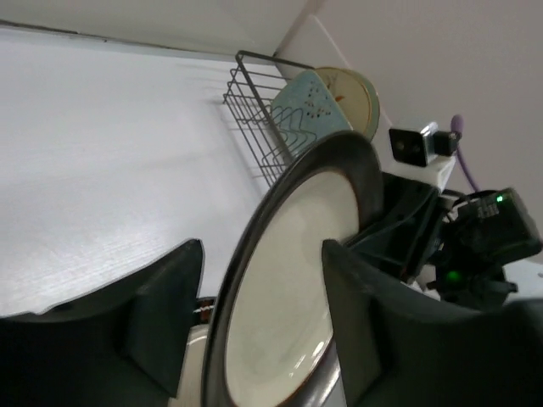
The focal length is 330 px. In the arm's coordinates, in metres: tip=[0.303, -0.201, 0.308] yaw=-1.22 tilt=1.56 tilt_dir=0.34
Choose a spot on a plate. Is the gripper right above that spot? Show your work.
Plate: at (270, 352)
Going straight down, the gripper lands at: (261, 244)
Gap right in the picture ≈ 0.063 m
Gap up in the picture ≈ -0.019 m
Picture right, in the arm's axes = (cos(yaw), sin(yaw)) = (cos(-1.22), sin(-1.22)) = (0.344, -0.939)
Picture up, in the arm's axes = (-sin(yaw), cos(yaw)) = (0.939, 0.344)
Move = gap right × picture right + gap up × picture up = 0.063 × (0.344, -0.939) + (-0.019) × (0.939, 0.344) = (0.004, -0.066) m
Target = tip + move = (0.303, -0.201) + (0.004, -0.066) = (0.307, -0.267) m
Length of the move = √(0.004² + (-0.066)²) = 0.066 m
Lined up (within 0.02 m)? 0.066 ≥ 0.02, so no
